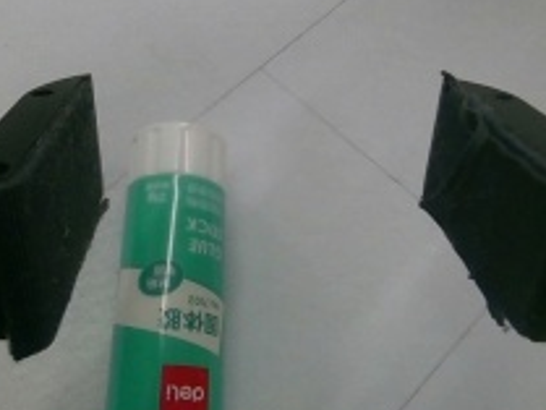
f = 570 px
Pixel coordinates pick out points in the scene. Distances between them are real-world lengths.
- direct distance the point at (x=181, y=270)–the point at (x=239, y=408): 0.04 metres.
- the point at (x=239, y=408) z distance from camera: 0.14 metres.
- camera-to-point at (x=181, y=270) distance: 0.12 metres.
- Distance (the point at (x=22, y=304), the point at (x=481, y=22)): 0.17 metres.
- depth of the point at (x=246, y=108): 0.17 metres.
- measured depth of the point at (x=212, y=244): 0.13 metres.
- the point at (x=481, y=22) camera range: 0.19 metres.
